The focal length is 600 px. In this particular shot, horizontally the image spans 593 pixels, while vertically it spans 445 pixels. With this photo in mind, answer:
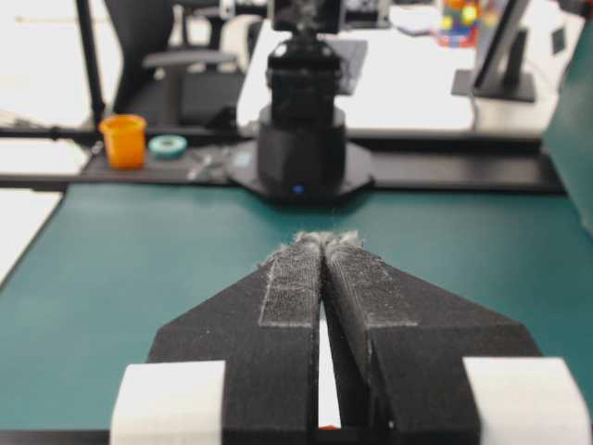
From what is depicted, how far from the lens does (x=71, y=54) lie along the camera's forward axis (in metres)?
2.743

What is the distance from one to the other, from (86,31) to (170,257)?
1.492ft

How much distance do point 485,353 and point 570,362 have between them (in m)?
0.530

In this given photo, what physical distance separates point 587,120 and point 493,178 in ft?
0.508

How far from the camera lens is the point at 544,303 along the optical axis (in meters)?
0.624

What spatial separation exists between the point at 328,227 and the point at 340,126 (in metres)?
0.137

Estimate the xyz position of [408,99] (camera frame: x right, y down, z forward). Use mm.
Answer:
(224, -256, 1171)

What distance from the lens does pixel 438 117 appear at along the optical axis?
109.4 cm

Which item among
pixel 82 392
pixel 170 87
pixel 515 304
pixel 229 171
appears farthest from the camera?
pixel 170 87

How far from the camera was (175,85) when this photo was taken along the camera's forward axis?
64.23 inches

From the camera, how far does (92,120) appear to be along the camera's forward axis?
0.982 meters

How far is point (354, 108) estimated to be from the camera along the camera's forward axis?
3.667 ft

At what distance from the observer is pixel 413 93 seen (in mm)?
1207

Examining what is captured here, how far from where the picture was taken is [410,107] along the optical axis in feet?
3.721

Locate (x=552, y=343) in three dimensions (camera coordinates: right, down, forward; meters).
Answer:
(0.247, 0.107, 0.571)

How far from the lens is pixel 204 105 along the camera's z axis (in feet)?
6.129

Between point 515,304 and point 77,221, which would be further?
point 77,221

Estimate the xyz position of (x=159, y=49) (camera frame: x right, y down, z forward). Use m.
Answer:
(-0.423, -0.578, 1.916)

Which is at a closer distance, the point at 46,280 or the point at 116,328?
the point at 116,328

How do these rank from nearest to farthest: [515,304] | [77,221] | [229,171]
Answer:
[515,304], [77,221], [229,171]

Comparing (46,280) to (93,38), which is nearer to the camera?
(46,280)

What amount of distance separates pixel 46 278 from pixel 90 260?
0.165 feet

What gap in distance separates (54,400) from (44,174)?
0.433 m
